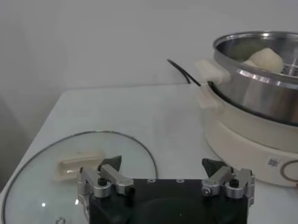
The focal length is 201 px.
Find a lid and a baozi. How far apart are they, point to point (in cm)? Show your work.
Lid: at (72, 173), depth ≈ 36.2 cm
Baozi: at (266, 59), depth ≈ 42.2 cm
Gap across the image ≈ 44.6 cm
Depth gap = 42.2 - 36.2 = 6.0 cm
Straight-line distance = √(gap across the image² + depth gap²) = √(44.6² + 6.0²) = 45.0 cm
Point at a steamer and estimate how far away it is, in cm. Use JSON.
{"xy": [278, 92], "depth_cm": 29.7}
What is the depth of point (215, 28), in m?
0.642
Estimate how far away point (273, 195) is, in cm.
37.3
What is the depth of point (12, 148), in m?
0.803
